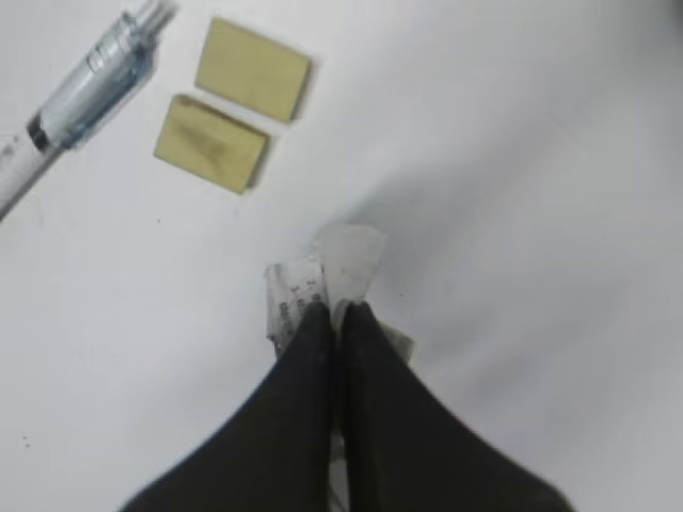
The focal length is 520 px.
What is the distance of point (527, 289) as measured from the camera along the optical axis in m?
0.20

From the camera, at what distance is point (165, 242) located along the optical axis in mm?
194

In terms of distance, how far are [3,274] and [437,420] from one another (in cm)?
18.7

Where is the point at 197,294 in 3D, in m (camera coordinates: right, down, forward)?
(-0.056, 0.023, 0.202)

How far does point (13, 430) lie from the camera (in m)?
0.22

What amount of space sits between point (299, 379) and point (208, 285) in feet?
0.40

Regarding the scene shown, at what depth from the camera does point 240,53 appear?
158 millimetres

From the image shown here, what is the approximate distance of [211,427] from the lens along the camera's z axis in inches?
8.81

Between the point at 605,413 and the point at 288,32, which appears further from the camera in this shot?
the point at 605,413

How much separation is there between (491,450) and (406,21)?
0.449 ft

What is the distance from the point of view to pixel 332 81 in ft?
0.57

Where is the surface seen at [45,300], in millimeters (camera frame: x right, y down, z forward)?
(-114, 24, 201)

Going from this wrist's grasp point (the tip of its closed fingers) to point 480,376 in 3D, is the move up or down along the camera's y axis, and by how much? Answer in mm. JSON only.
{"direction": "down", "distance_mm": 33}

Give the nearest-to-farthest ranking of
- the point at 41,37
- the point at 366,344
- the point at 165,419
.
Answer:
the point at 366,344 → the point at 41,37 → the point at 165,419

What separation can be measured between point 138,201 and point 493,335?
14.5 centimetres

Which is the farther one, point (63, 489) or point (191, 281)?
point (63, 489)

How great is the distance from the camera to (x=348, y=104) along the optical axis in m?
0.18

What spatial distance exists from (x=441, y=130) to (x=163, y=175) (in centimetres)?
9.8

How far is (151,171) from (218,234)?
0.03 m

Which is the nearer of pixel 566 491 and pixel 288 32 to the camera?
pixel 288 32

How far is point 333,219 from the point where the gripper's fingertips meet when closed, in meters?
0.08

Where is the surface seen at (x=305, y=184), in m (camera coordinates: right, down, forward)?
(-0.014, -0.019, 0.186)

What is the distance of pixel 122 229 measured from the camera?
7.54 inches

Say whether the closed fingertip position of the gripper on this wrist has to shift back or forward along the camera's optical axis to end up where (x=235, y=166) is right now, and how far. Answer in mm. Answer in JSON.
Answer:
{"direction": "forward", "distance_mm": 51}

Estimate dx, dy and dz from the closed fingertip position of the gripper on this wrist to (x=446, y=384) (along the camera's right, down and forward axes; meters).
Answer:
(0.044, 0.036, 0.098)

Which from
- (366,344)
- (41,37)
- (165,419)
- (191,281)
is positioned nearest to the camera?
(366,344)

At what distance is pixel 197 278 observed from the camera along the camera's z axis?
199 millimetres
